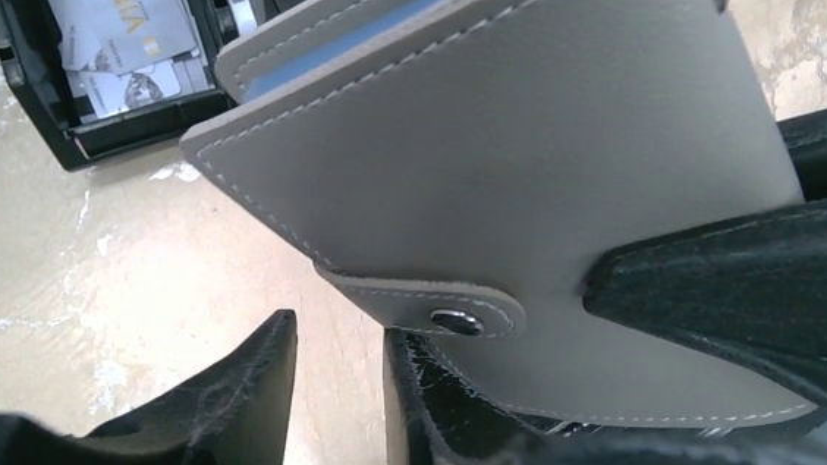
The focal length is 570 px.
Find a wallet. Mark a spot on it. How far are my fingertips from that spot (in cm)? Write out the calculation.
Where the fingertips would meet: pixel (342, 322), depth ~ 14.8 cm
Wallet: pixel (524, 97), depth ~ 6.4 cm
Forward = object depth - fingertip depth = 6.4 - 14.8 = -8.4 cm
Right of the fingertips ~ 2.5 cm
Down from the fingertips ~ -3.9 cm
Distance = sqrt(forward**2 + right**2 + down**2) = sqrt((-8.4)**2 + 2.5**2 + (-3.9)**2) = 9.6 cm
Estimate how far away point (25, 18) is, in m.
0.322
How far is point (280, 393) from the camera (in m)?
0.111
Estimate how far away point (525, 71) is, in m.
0.061
